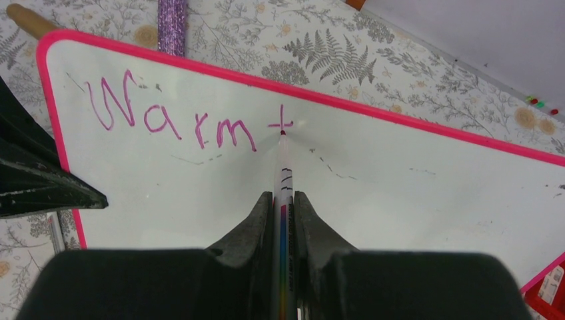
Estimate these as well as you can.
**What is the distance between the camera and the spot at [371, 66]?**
Its depth is about 18.8 inches.

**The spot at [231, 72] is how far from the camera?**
It's 6.7 inches away.

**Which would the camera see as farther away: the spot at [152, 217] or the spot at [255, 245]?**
Probably the spot at [152, 217].

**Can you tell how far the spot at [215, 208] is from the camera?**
The depth is 8.9 inches.

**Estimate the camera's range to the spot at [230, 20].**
That's 18.4 inches.

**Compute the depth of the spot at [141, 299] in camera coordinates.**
Approximately 1.2 inches.

